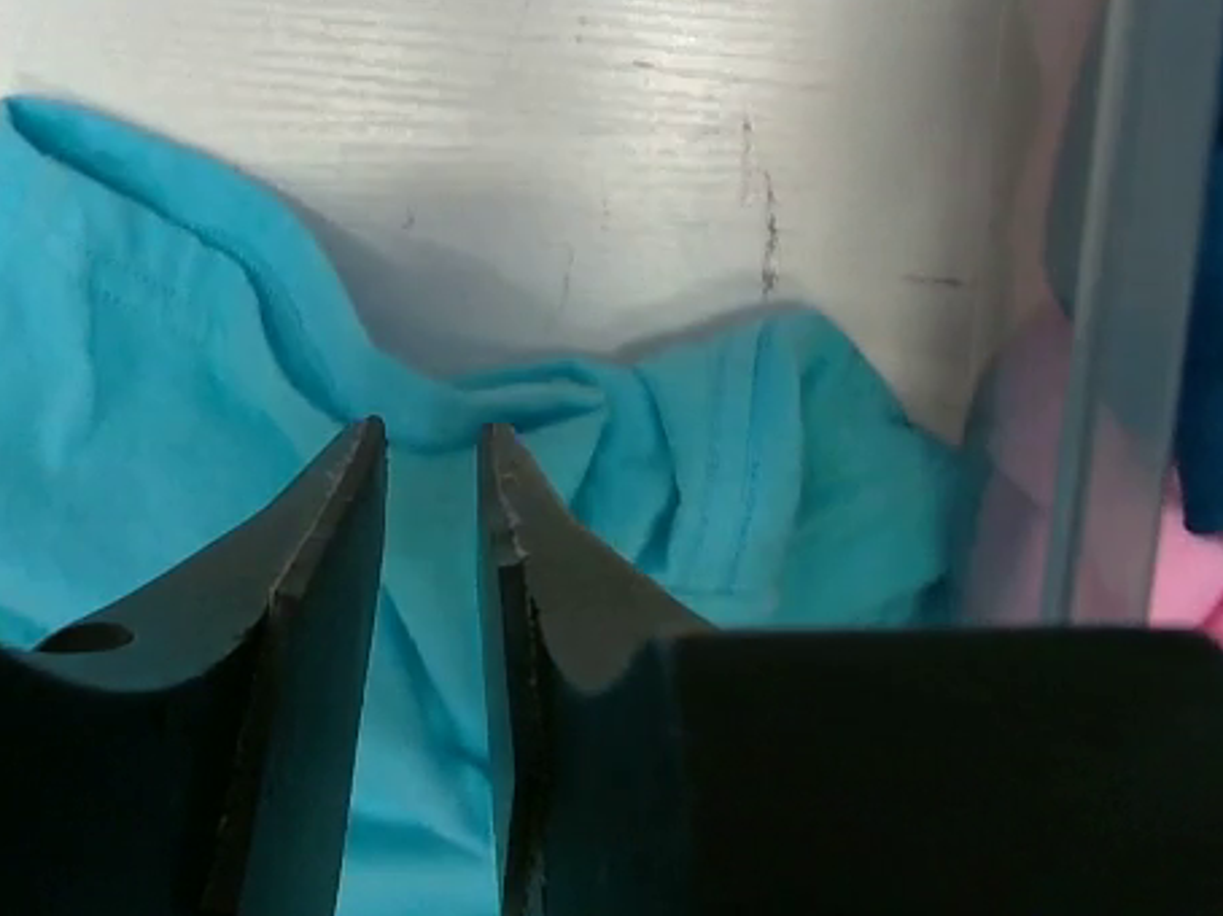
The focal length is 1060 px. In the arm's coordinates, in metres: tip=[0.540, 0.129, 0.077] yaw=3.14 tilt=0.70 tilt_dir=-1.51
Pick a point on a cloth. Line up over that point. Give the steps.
Cloth: pixel (122, 343)
Going straight down, the gripper lands at: (454, 366)
Error right in the picture: about -0.063 m
Error up in the picture: about 0.004 m
Picture right, in the arm's axes = (cos(yaw), sin(yaw)) = (cos(3.14), sin(3.14)) = (-1.000, 0.002)
Picture up, in the arm's axes = (-sin(yaw), cos(yaw)) = (-0.002, -1.000)
Move = error right * picture right + error up * picture up = -0.063 * (-1.000, 0.002) + 0.004 * (-0.002, -1.000) = (0.063, -0.004) m
Target = tip + move = (0.540, 0.129) + (0.063, -0.004) = (0.603, 0.125) m
Distance to move = sqrt(0.063^2 + (-0.004)^2) = 0.063 m
Lined up before the move (within 0.02 m)? 0.063 >= 0.02, so no
